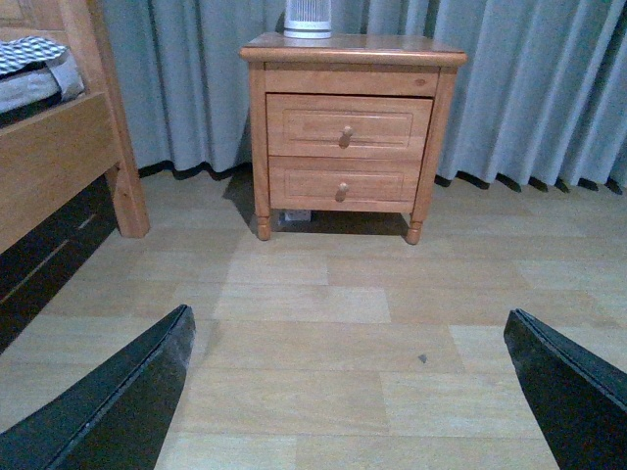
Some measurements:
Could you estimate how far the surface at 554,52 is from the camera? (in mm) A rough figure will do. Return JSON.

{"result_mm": 1123}

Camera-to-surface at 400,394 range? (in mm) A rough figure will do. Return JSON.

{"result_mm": 668}

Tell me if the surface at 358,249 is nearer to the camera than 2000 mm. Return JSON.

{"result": true}

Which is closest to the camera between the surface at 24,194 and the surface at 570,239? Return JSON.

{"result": "surface at 24,194"}

